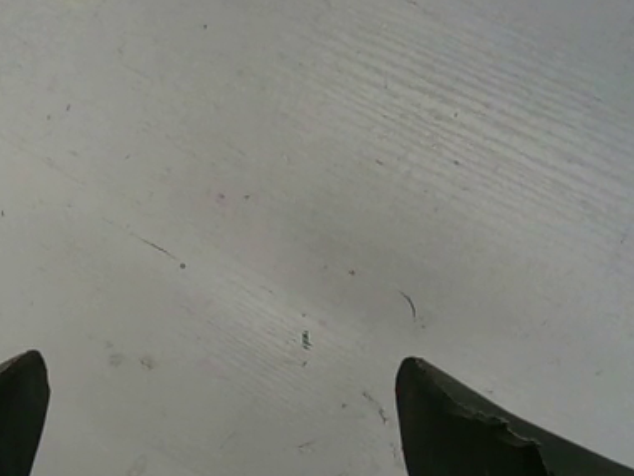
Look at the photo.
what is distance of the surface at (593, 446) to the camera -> 26 cm.
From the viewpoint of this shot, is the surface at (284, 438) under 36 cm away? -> Yes.
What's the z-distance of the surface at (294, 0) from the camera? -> 26 cm.
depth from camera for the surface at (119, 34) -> 27 cm.
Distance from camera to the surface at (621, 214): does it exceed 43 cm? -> No.
